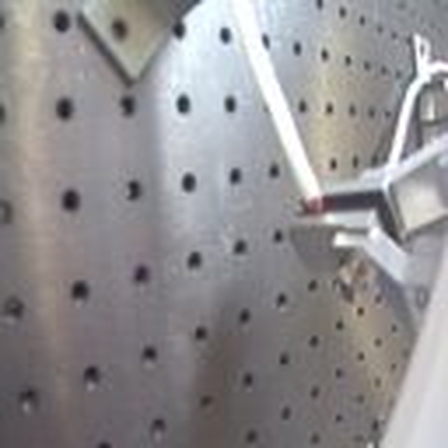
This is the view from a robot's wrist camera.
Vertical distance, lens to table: 133 mm
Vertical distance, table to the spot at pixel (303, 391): 0 mm
